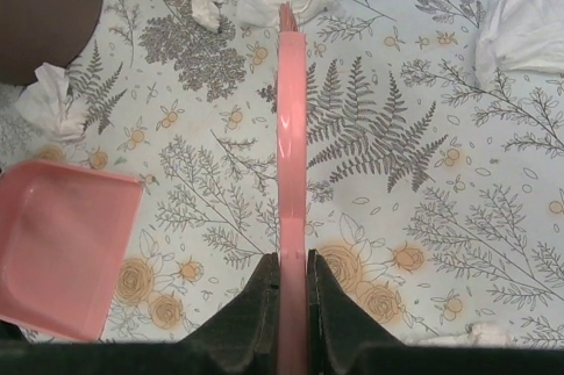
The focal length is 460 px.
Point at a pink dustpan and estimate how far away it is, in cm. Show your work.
Location: (50, 235)
Opposite edges: (0, 318), (45, 161)
Size in the image = √((45 - 0)² + (318 - 161)²) = 163 px
Actual size ≈ 13.8 cm
Depth = focal length · actual size / size in the image = 460 · 13.8 / 163 = 38.9 cm
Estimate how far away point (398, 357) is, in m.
0.033
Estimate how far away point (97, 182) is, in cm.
40.7
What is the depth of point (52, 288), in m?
0.399
